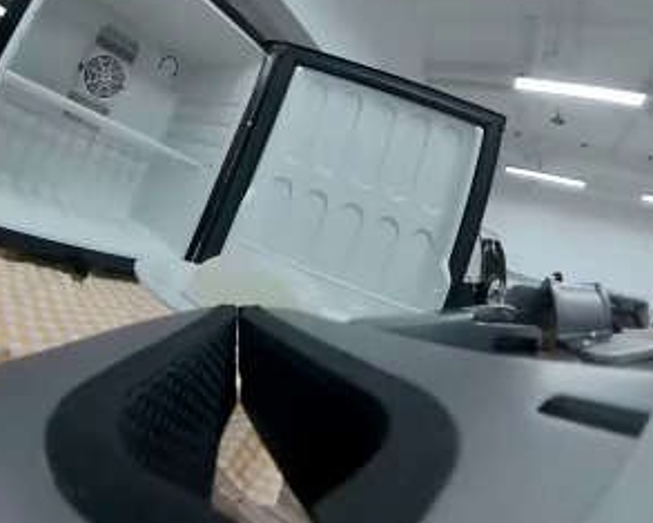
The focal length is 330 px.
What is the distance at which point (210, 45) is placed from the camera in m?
0.509

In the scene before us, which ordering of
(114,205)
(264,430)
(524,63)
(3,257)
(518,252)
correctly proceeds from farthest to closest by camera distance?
(518,252) → (524,63) → (114,205) → (3,257) → (264,430)

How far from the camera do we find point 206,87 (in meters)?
0.570

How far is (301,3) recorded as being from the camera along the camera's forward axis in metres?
1.752

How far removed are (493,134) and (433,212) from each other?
170 millimetres

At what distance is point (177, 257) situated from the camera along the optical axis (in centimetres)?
54.9

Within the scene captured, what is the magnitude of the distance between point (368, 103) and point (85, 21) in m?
0.536

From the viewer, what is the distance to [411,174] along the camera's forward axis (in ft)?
1.824

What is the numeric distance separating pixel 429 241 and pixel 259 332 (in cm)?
50.3

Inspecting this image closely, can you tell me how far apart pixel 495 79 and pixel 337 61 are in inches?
172.17

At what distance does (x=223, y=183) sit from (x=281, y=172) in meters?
0.101

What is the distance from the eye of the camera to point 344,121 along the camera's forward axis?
0.535 meters

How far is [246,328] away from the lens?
10.9cm

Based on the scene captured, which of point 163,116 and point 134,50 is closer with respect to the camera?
point 134,50

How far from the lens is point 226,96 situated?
541 millimetres

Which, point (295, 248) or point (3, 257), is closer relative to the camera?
point (3, 257)

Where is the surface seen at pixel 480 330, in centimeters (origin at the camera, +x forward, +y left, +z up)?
(18.6, -8.0, -3.8)

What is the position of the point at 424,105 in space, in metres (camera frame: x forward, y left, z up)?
(0.541, -0.178, 0.250)

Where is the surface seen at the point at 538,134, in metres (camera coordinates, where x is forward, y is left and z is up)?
(4.591, -3.176, 1.594)

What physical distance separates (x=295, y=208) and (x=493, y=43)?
3.981 m

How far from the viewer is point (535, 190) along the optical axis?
513.4 cm

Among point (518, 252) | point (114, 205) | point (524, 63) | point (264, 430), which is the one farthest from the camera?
point (518, 252)

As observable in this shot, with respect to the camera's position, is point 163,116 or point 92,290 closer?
point 92,290
